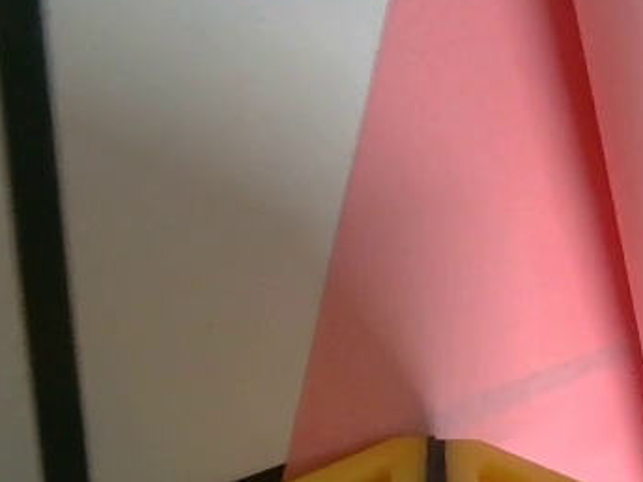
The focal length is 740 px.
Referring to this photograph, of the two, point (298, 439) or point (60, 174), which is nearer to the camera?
point (60, 174)

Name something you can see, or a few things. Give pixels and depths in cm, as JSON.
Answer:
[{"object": "sheet", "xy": [580, 126], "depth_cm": 9.2}]

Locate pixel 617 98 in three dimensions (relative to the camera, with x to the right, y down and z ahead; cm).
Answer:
(3.5, -1.7, 8.3)

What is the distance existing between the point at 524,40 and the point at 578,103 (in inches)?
0.51

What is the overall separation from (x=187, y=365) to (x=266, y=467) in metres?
0.017

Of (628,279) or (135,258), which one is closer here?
(135,258)

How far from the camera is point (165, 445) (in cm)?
7.7

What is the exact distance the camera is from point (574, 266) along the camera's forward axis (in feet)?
0.327

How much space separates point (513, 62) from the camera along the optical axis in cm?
8.4

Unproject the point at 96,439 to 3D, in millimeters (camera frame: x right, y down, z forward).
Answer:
(-21, 18, 73)

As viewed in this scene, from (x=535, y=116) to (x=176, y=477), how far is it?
2.26 inches

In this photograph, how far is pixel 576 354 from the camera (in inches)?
4.16

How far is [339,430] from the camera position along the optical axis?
0.087 meters

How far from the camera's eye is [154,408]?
2.95 inches

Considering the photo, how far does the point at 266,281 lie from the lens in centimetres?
7.7

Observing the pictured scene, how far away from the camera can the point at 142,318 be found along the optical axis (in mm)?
72

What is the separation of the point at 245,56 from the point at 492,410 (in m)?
0.059
